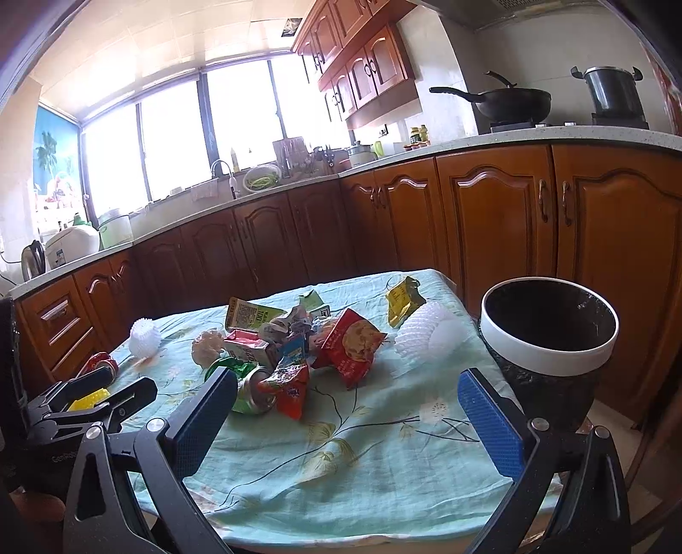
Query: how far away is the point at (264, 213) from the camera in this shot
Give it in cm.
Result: 151.6 cm
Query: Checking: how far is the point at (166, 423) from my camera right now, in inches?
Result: 2.5 in
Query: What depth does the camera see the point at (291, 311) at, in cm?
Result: 32.0 cm
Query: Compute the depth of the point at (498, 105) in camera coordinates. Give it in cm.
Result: 61.9 cm
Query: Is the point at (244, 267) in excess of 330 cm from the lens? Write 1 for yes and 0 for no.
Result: 0
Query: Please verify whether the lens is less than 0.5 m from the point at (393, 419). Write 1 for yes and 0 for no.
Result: 1
